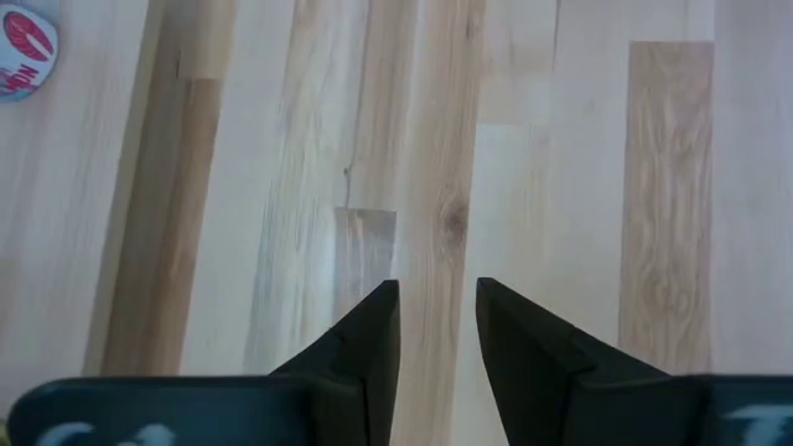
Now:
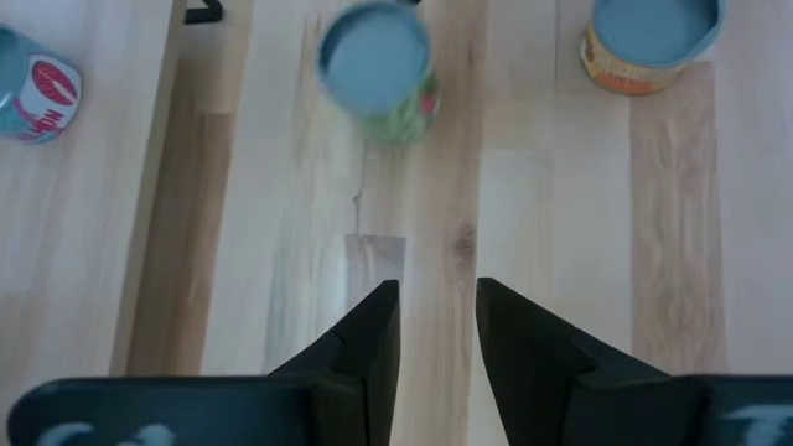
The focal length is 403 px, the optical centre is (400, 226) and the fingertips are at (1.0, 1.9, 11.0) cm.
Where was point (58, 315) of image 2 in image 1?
[31, 289]
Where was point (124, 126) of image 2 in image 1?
[104, 87]
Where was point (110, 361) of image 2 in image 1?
[88, 340]
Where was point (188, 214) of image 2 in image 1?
[172, 184]
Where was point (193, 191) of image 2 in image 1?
[178, 159]
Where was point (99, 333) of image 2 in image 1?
[77, 310]
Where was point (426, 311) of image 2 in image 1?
[415, 287]
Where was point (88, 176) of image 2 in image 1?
[65, 138]
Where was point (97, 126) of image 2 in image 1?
[74, 87]
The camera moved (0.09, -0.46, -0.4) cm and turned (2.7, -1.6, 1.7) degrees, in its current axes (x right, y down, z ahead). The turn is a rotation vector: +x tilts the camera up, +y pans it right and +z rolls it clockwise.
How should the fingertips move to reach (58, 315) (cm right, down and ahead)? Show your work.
Same point in image 1: (31, 289)
Lens distortion: small
With the camera's turn undone = (31, 289) rotated by (-2.7, 1.6, -1.7) degrees = (50, 317)
Parallax in x = 50 - 58 = -8 px, too small to triangulate
Depth by eye ≈ 24.3 cm
Right of the camera ≈ -20.9 cm
Down from the camera ≈ 5.4 cm
Offset = (right, down, depth) - fingertips = (-20.9, 5.4, 24.3) - (1.0, 1.9, 11.0) = (-21.9, 3.5, 13.3) cm
Between the fingers? no
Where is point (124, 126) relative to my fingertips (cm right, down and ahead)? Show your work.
Same point in image 1: (104, 87)
Lens distortion: small
With the camera's turn undone = (104, 87) rotated by (-2.7, 1.6, -1.7) degrees = (121, 119)
Parallax in y = 119 - 126 = -7 px, too small to triangulate
Depth by eye ≈ 25.6 cm
Right of the camera ≈ -17.8 cm
Down from the camera ≈ -6.4 cm
Offset = (right, down, depth) - fingertips = (-17.8, -6.4, 25.6) - (1.0, 1.9, 11.0) = (-18.8, -8.3, 14.6) cm
Between the fingers? no
